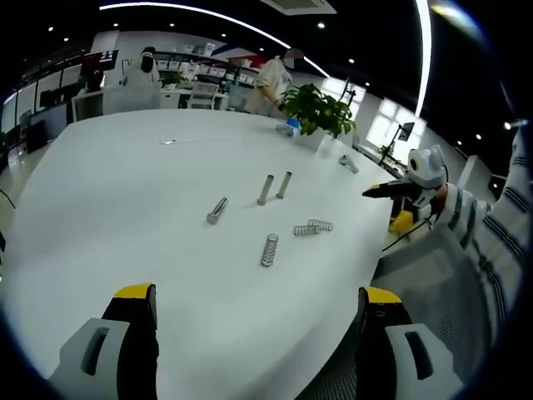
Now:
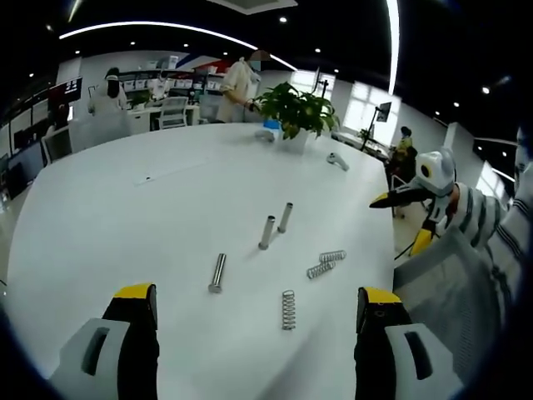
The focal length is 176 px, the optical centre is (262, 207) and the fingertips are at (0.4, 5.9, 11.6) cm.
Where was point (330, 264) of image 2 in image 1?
[316, 230]
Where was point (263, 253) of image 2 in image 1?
[260, 208]
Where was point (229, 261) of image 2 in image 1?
[229, 205]
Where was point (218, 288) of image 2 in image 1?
[215, 219]
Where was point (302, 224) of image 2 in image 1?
[301, 198]
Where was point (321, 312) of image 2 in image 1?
[301, 264]
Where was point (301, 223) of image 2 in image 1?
[299, 197]
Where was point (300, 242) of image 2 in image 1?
[294, 208]
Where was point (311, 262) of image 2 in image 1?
[299, 223]
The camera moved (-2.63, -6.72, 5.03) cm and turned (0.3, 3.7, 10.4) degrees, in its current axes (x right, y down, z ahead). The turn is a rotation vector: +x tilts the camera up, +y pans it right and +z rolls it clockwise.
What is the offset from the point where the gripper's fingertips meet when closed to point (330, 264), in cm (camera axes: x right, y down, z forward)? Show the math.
In image 1: (316, 230)
Lens distortion: too large to triangulate
Depth by eye ≈ 26.2 cm
Right of the camera ≈ 11.1 cm
Down from the camera ≈ 9.4 cm
Offset = (right, down, depth) - fingertips = (11.1, 9.4, 26.2) - (0.4, 5.9, 11.6) = (10.7, 3.5, 14.6) cm
Between the fingers? no
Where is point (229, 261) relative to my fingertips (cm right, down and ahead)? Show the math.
In image 1: (229, 205)
Lens distortion: small
Without the rotation = (229, 205) rotated by (-0.3, -3.7, -10.4) degrees = (217, 213)
Disparity in y = 213 - 261 = -48 px
Pixels from centre = 213 - 207 = 6 px
Depth = (focal length · move down - pixels from centre · move ahead) / disparity = (176 · (-6.72) - 6 · 5.03) / (-48) = (-1182.72 - 30.18) / (-48) = -1212.9 / (-48) = 25.3 cm
Right of the camera ≈ -4.9 cm
Down from the camera ≈ 8.1 cm
Offset = (right, down, depth) - fingertips = (-4.9, 8.1, 25.3) - (0.4, 5.9, 11.6) = (-5.3, 2.2, 13.7) cm
Between the fingers? no
